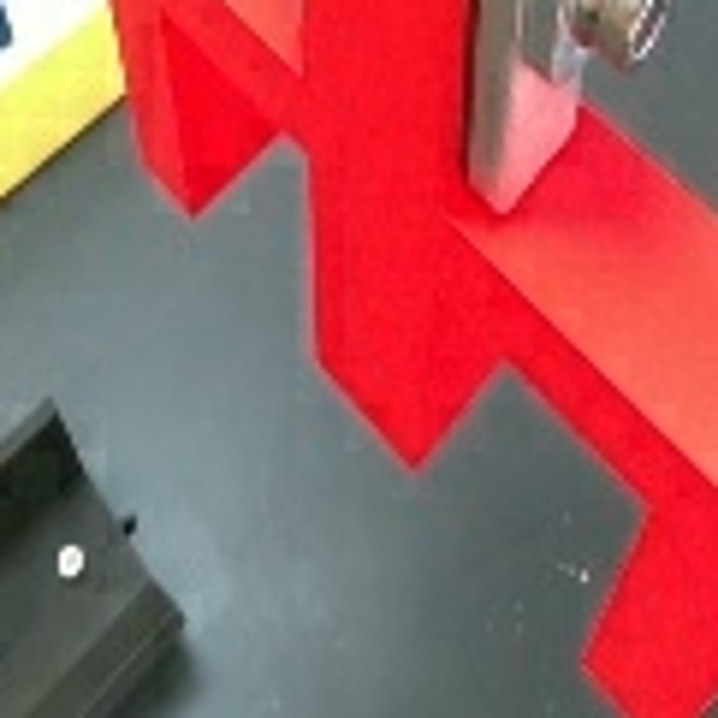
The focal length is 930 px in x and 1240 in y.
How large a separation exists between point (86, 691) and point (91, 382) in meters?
0.118

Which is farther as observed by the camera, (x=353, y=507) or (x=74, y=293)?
(x=74, y=293)

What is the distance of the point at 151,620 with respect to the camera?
356mm

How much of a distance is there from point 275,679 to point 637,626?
0.241 m

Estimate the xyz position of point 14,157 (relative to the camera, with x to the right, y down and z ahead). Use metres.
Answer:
(-0.170, -0.075, 0.456)

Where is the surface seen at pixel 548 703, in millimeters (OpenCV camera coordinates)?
(76, 102, 375)

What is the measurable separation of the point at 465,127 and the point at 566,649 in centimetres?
28.3

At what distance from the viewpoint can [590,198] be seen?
144 millimetres

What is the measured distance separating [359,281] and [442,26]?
0.196ft

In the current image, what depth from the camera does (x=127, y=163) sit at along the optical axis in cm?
47.5

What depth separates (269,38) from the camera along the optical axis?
158mm

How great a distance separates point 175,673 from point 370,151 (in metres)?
0.270

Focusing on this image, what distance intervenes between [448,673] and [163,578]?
12.1 centimetres

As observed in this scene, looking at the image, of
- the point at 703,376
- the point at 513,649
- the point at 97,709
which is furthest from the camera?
the point at 513,649

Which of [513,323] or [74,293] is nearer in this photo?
[513,323]

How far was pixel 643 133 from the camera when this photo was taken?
458 millimetres

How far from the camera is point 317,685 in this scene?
378mm

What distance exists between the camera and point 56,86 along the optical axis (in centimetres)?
45.0

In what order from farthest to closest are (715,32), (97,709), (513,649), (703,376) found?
(715,32) > (513,649) > (97,709) > (703,376)

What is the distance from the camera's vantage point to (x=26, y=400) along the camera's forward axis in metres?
0.425

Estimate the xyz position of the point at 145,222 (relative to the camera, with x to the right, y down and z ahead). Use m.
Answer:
(-0.106, -0.052, 0.462)

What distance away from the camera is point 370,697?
0.377 meters
